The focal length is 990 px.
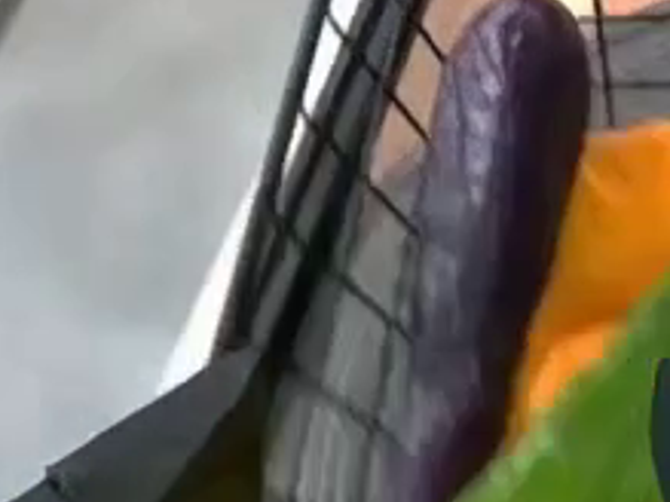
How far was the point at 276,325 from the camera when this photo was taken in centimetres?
35.3

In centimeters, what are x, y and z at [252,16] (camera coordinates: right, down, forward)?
(-13.2, -38.0, 161.1)

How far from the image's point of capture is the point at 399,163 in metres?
0.366

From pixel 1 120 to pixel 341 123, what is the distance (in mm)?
1448

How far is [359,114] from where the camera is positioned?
383mm

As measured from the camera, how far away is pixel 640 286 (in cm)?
25.1

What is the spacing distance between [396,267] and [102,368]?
1.111 meters

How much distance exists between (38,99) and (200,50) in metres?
0.301

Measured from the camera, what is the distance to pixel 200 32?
1.638 meters

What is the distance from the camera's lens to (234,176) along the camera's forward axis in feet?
4.809

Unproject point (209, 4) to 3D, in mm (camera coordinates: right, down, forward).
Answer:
(-207, -411, 1658)

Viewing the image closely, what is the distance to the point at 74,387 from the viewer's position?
1393mm

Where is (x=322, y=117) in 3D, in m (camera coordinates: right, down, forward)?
(-0.004, -0.052, 0.385)

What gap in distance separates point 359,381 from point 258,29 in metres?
1.332

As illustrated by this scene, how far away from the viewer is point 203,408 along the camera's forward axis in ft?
0.297

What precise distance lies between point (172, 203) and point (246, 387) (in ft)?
4.624

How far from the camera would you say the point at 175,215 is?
146.9 cm
